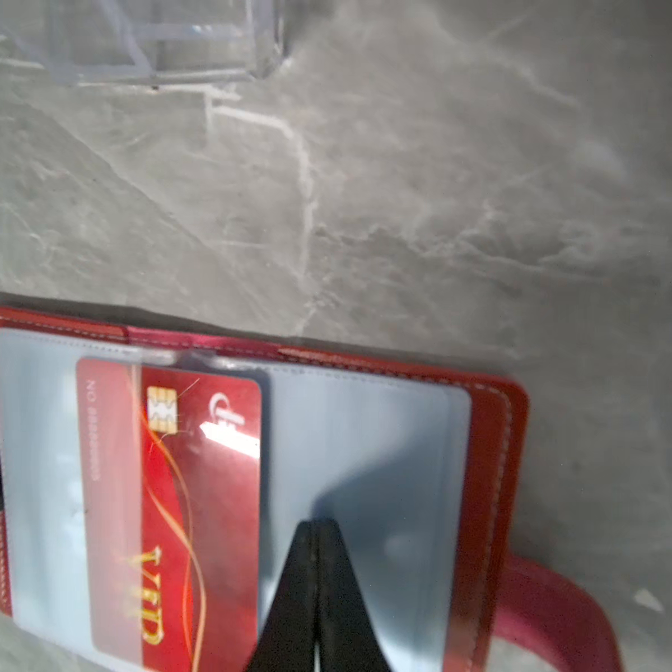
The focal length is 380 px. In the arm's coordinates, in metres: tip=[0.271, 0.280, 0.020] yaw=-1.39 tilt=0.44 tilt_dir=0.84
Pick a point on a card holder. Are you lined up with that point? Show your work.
Card holder: pixel (491, 465)
Where the gripper would land: (316, 521)
Error right in the image ≈ 0.041 m
Error up in the image ≈ 0.021 m
Image right, in the arm's axes = (cos(yaw), sin(yaw)) = (cos(-1.39), sin(-1.39)) = (0.180, -0.984)
Image up, in the arm's axes = (-sin(yaw), cos(yaw)) = (0.984, 0.180)
Move = error right · image right + error up · image up = 0.041 · (0.180, -0.984) + 0.021 · (0.984, 0.180) = (0.028, -0.037) m
Goal = tip + move = (0.271, 0.280) + (0.028, -0.037) = (0.299, 0.243) m
Length of the move = √(0.028² + (-0.037)²) = 0.046 m
Lined up (within 0.02 m)? 0.046 ≥ 0.02, so no
